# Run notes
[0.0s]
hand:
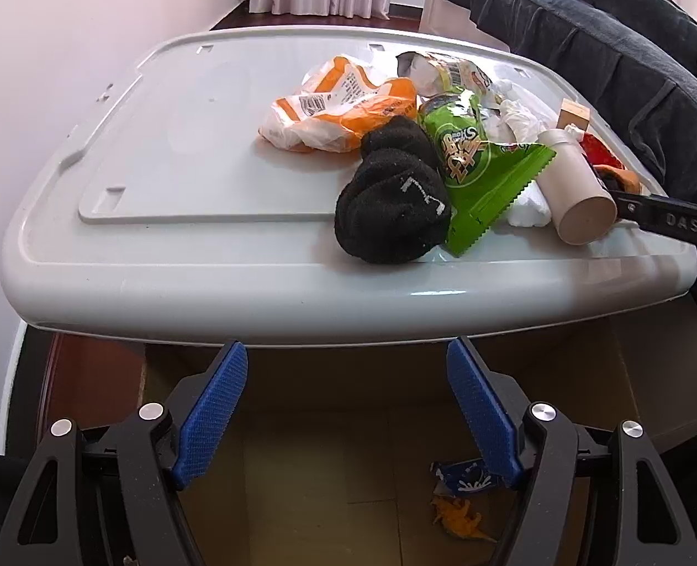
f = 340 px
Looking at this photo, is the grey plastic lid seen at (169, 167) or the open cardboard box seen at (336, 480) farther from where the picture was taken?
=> open cardboard box
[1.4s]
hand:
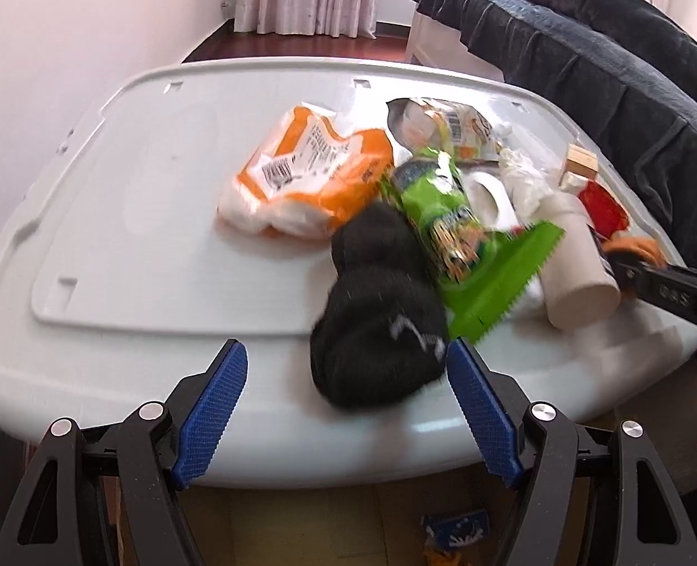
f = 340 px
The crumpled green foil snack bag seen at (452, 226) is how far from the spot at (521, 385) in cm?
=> 8.9
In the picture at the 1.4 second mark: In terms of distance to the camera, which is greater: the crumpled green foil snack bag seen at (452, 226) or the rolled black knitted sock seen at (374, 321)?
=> crumpled green foil snack bag
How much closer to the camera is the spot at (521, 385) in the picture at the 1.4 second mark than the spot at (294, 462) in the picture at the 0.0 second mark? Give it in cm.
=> 25.9
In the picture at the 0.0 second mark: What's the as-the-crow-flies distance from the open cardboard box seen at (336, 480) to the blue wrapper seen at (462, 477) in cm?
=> 16.7
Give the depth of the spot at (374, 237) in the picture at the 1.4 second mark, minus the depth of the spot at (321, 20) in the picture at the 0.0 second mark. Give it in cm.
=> -134.1
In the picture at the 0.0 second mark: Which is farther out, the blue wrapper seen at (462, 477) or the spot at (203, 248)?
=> blue wrapper seen at (462, 477)
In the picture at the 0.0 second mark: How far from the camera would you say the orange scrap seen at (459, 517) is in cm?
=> 35.7
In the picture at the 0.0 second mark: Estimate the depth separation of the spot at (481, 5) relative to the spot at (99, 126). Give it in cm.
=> 37.4
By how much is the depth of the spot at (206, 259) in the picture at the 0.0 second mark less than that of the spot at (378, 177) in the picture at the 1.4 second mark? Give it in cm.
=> 3.5
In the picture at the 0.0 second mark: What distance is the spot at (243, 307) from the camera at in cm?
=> 15.4
